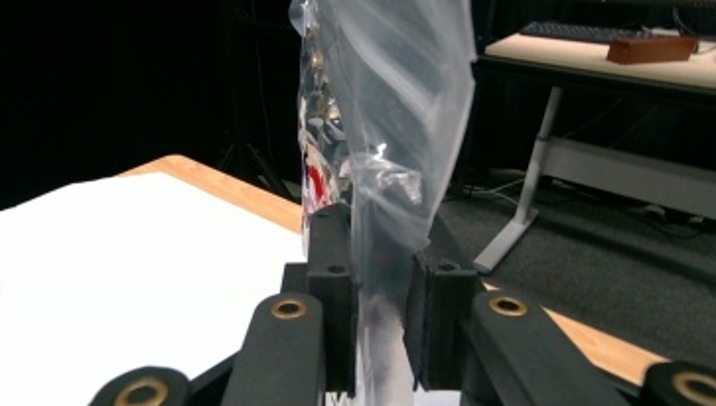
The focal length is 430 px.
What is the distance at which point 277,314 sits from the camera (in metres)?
0.070

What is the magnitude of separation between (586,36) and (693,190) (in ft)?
2.022

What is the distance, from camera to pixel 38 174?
102.1 centimetres

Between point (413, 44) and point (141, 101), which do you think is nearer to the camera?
point (413, 44)

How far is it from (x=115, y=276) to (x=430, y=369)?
44.8 cm

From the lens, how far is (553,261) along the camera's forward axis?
1.566 meters

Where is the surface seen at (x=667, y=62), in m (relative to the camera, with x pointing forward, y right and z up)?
(1.034, 0.717, 0.327)

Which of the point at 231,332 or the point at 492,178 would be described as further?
the point at 492,178

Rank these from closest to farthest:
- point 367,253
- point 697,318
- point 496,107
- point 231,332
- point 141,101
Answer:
1. point 367,253
2. point 231,332
3. point 141,101
4. point 697,318
5. point 496,107

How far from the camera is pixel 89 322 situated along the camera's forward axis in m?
0.382

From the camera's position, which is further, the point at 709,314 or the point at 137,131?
the point at 709,314

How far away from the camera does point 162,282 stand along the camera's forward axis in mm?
433

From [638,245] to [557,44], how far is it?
94.2 cm

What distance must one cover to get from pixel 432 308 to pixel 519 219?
1732 millimetres

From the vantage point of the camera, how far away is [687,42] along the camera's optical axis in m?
1.034

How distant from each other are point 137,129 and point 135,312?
3.304 ft

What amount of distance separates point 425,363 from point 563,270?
161.7 centimetres

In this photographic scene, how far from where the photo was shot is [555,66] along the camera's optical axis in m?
0.968

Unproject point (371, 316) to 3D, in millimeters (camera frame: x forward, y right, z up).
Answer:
(89, 3, -24)

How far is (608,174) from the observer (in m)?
1.501

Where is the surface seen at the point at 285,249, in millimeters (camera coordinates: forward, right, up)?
(492, -85, -54)

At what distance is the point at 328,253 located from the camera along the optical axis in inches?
3.39

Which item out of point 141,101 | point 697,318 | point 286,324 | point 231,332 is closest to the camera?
point 286,324
